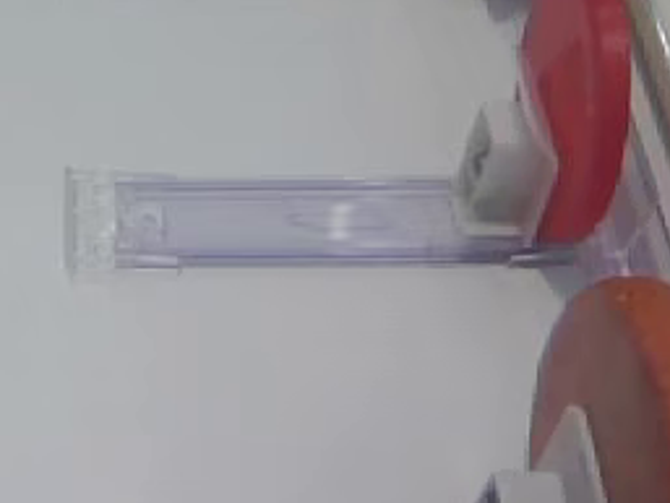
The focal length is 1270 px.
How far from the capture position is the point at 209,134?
0.437 meters

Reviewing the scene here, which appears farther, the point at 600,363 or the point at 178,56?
the point at 178,56

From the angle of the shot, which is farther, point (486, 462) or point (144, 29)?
point (144, 29)

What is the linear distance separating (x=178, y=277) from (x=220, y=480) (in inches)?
2.86

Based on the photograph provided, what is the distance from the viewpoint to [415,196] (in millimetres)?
428

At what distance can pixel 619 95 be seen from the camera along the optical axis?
0.366 m

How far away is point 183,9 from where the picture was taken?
47.5cm

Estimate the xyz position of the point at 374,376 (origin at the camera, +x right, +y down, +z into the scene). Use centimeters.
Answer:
(1.2, 3.7, 38.2)

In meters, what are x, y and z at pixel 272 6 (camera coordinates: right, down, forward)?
(-0.024, -0.090, 0.481)

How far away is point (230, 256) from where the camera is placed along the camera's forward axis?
0.404 m

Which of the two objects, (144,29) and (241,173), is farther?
(144,29)

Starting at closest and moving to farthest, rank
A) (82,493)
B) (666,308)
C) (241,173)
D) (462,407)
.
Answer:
(666,308), (82,493), (462,407), (241,173)

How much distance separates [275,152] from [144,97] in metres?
0.051

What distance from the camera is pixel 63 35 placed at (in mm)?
459

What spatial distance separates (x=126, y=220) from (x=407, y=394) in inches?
4.19

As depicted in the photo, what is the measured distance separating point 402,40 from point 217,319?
0.472 ft

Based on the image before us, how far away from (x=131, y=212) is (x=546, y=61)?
0.135m

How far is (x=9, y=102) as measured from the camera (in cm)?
43.4

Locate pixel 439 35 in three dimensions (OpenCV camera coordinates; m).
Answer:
(0.037, -0.078, 0.480)

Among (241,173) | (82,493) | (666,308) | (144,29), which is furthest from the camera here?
(144,29)

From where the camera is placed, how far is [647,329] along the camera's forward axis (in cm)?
28.2

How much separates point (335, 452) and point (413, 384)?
3.4 centimetres

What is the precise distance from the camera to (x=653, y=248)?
1.363ft
